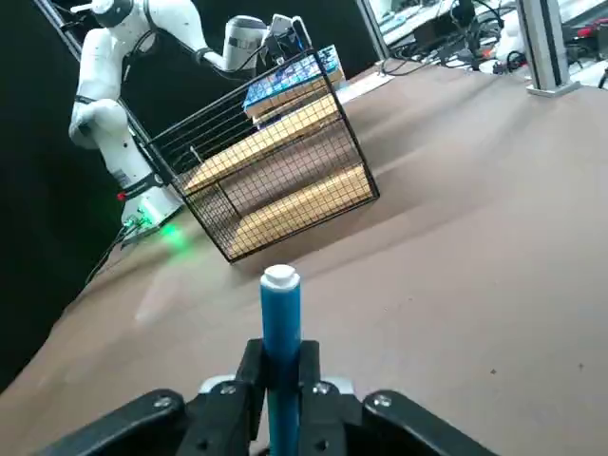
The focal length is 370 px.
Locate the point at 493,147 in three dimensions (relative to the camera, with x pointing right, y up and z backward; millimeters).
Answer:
(286, 125, -557)

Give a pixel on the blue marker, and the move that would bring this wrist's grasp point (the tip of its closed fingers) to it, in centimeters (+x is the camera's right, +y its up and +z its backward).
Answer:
(282, 342), offset (0.0, 1.3, 2.1)

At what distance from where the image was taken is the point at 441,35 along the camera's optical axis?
1.325 metres

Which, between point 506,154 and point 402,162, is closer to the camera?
point 506,154

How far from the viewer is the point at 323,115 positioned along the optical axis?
55.3 cm

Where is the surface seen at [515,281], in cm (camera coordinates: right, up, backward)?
(19.4, -4.8, -33.8)

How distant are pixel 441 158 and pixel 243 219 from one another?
1.313 feet

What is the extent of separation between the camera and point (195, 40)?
1.039 metres

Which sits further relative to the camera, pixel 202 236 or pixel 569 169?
pixel 202 236

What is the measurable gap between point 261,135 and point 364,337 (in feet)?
1.239

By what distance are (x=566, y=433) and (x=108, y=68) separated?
1235 mm

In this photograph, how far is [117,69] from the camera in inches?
41.83

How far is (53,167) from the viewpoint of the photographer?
3.578 feet

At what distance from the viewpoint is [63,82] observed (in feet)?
4.201

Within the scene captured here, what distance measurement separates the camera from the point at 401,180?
2.017 feet

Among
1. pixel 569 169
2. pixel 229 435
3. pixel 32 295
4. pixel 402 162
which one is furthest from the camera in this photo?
pixel 32 295

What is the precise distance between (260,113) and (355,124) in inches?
18.13

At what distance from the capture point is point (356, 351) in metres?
0.363
